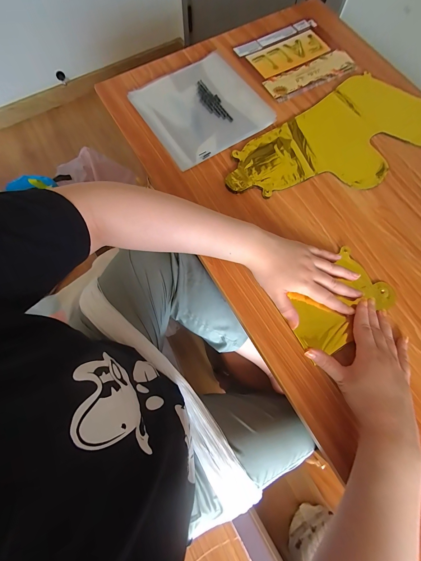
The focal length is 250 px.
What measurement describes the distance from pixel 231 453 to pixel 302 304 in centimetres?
32.3

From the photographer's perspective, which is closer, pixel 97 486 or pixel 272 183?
pixel 97 486

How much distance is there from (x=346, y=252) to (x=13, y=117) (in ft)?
6.100

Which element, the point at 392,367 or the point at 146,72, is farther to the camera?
the point at 146,72

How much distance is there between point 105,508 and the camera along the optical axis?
19.6 cm

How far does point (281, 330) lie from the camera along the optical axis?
0.355 m

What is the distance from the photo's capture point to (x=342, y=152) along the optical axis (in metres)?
0.447

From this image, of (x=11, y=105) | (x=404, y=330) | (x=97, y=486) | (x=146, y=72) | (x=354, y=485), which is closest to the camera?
(x=97, y=486)

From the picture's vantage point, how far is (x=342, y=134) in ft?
1.497

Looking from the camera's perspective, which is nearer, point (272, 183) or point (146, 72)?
point (272, 183)

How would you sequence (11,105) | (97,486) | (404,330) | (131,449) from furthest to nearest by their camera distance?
(11,105) > (404,330) > (131,449) > (97,486)

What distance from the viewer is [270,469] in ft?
1.643

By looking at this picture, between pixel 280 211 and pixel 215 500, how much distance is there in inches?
20.96

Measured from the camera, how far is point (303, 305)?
0.385 metres

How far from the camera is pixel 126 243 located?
346 millimetres

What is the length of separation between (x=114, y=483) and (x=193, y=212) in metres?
0.292

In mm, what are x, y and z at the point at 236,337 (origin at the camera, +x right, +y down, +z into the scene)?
(62, 133, 592)

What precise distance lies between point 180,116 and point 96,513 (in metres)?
0.567

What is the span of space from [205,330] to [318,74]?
0.576 metres

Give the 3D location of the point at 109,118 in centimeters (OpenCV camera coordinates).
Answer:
(-53.6, -86.3, 133.8)

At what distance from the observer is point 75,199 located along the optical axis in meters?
0.301

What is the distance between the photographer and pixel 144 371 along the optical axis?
426 mm

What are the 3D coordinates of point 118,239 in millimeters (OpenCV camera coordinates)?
(-122, -55, 333)
